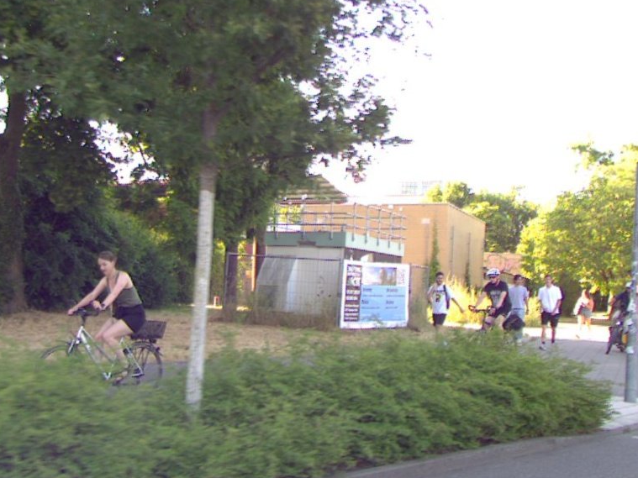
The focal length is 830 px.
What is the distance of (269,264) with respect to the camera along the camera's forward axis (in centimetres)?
2411

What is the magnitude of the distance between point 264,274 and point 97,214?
5258mm

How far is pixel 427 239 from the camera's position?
46.0 m

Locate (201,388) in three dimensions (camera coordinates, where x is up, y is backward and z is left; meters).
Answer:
(-1.17, -6.68, 0.96)

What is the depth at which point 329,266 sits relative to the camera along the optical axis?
2365 cm

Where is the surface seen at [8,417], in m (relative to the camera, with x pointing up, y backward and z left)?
(-1.05, -4.86, 1.90)

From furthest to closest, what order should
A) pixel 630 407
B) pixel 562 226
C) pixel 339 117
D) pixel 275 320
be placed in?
pixel 562 226, pixel 275 320, pixel 630 407, pixel 339 117

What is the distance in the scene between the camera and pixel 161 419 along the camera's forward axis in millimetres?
5480

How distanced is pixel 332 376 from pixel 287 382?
3.45ft

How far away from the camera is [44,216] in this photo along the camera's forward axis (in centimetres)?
2492

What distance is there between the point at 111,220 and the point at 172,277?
4263mm

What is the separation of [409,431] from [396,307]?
659 inches

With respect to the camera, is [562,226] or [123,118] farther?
[562,226]

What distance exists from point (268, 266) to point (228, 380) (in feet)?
55.5

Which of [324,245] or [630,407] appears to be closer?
[630,407]

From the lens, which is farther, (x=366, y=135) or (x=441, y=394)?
(x=441, y=394)

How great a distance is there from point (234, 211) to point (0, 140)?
208 inches

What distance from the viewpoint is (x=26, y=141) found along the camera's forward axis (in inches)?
516

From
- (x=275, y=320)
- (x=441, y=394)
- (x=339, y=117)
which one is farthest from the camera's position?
(x=275, y=320)

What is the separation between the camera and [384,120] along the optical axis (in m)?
6.98

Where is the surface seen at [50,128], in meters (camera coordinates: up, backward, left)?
(1.65, -12.52, 4.12)

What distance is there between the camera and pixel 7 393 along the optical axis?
437 cm

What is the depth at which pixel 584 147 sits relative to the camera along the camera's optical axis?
58.2 m
